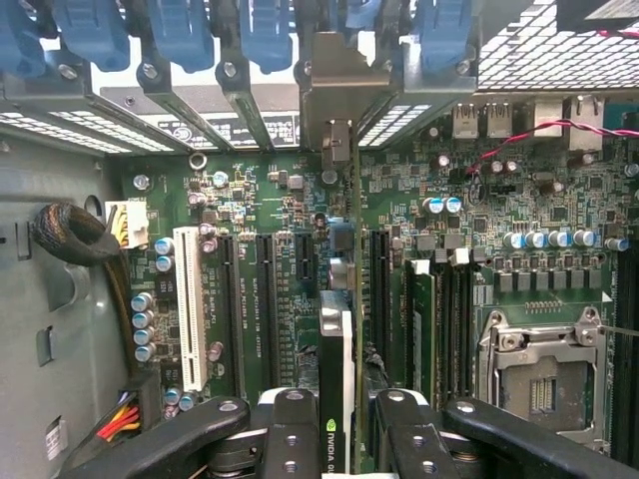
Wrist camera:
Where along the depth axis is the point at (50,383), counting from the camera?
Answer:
Around 15.7 centimetres.
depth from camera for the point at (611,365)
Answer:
It's about 22.9 centimetres away.
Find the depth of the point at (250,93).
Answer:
Around 10.7 centimetres.
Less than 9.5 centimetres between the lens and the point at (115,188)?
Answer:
no
